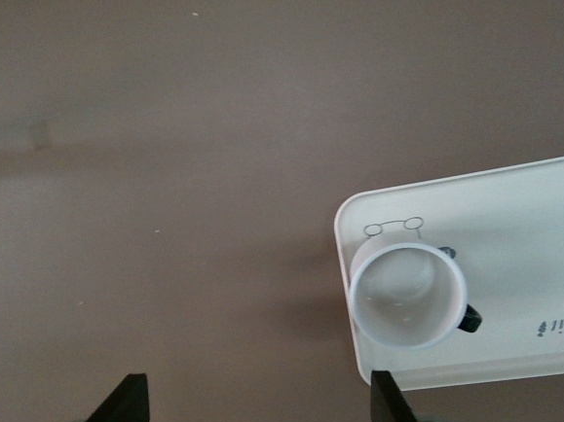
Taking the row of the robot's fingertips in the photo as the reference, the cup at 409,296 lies above it.
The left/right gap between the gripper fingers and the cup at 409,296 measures 5.5 in right.
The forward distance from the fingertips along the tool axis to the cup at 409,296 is 9.0 in.
